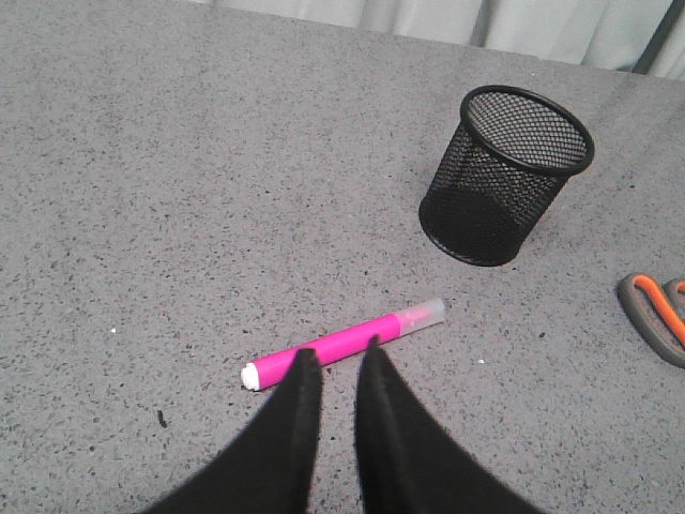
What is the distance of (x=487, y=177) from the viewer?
1.073 feet

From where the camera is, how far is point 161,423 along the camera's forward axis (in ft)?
0.858

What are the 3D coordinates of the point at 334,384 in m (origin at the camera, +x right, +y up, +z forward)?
(-0.005, -0.084, 0.296)

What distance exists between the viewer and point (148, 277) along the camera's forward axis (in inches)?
12.38

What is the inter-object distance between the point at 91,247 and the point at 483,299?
9.98 inches

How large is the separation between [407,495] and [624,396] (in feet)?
1.040

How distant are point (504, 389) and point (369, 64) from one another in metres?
0.350

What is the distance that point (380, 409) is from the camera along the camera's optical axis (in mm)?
92

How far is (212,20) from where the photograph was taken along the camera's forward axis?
523 millimetres

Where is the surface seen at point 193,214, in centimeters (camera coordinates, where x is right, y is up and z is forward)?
(-10.1, 1.4, 35.5)

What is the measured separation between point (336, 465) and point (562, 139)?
252 millimetres

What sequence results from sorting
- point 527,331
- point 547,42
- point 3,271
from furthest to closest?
point 547,42
point 527,331
point 3,271

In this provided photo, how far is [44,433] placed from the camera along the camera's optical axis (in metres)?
0.247

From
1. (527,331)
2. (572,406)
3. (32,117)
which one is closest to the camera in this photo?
(572,406)

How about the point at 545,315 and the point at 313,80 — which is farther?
the point at 313,80

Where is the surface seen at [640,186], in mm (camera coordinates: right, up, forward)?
(280, 46, 502)

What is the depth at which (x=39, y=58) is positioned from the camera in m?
0.427

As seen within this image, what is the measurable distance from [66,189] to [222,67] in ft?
0.621

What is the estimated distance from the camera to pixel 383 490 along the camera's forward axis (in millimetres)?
84

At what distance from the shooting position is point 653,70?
698 mm

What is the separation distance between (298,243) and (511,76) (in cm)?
36.5

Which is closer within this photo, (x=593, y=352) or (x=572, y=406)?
(x=572, y=406)
